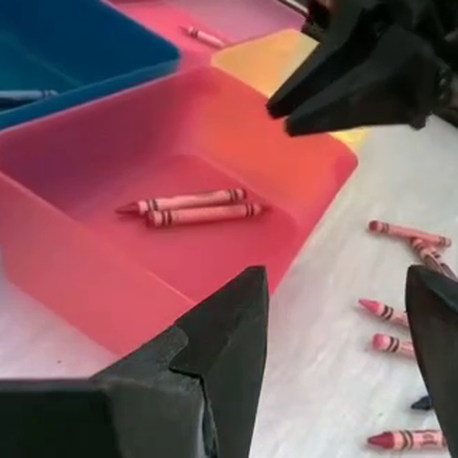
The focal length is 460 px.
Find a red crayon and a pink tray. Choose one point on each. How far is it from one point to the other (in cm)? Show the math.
Red crayon: at (382, 311), depth: about 30.2 cm
Pink tray: at (176, 136), depth: about 33.4 cm
Gap across the image: about 18.9 cm
Depth gap = 33.4 - 30.2 = 3.2 cm
Straight-line distance = sqrt(gap across the image^2 + depth gap^2) = sqrt(18.9^2 + 3.2^2) = 19.2 cm
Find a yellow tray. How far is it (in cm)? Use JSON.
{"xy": [260, 62], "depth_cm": 44.1}
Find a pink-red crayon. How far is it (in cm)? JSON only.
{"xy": [405, 439], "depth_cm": 22.7}
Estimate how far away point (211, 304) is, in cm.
8.4
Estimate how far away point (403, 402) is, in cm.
25.5
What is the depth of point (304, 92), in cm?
24.6
